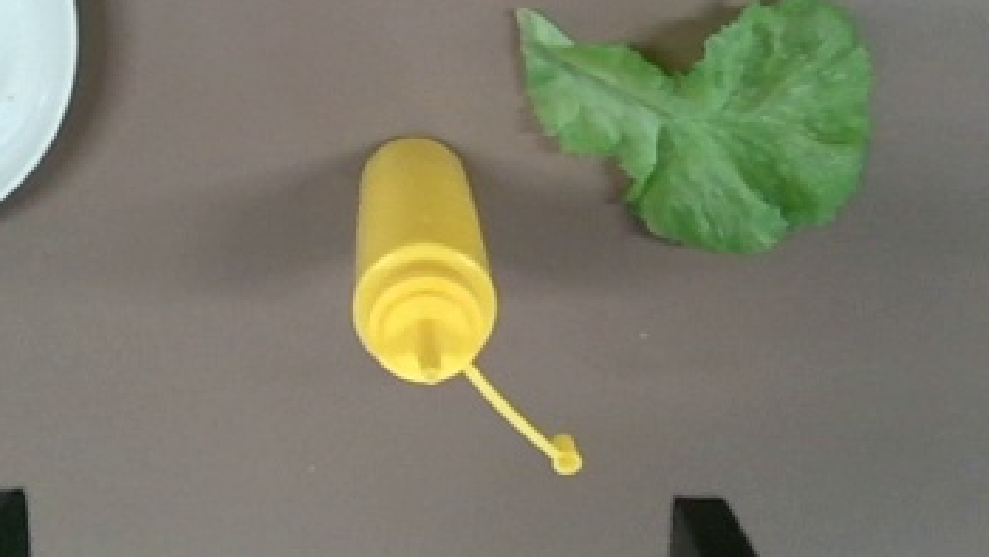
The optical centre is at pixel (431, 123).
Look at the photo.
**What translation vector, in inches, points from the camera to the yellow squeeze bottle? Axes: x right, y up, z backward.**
(-0.1, -1.7, -14.2)

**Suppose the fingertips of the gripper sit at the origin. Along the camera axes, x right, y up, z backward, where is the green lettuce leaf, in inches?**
(5.4, 2.4, -12.4)

